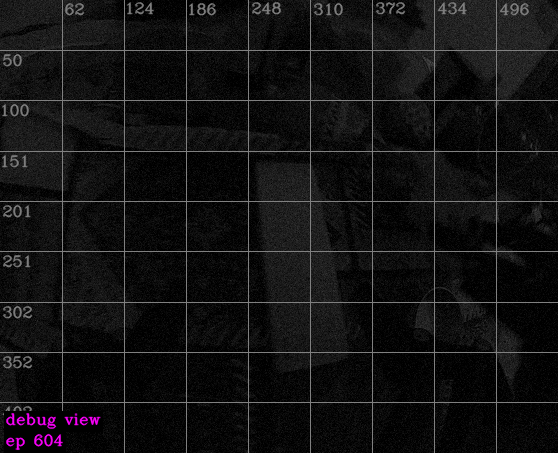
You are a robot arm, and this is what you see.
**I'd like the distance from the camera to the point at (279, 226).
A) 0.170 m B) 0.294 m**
A)

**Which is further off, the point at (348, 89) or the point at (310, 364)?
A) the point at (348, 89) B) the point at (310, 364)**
A)

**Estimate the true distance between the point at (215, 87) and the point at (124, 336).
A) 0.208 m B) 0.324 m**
A)

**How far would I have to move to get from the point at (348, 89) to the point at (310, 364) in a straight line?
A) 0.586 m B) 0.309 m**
B)

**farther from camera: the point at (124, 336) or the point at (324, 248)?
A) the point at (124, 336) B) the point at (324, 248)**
B)

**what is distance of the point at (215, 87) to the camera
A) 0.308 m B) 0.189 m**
B)

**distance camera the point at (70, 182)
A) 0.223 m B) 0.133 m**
B)

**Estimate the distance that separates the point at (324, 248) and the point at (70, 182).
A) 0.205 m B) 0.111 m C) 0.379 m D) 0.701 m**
A)

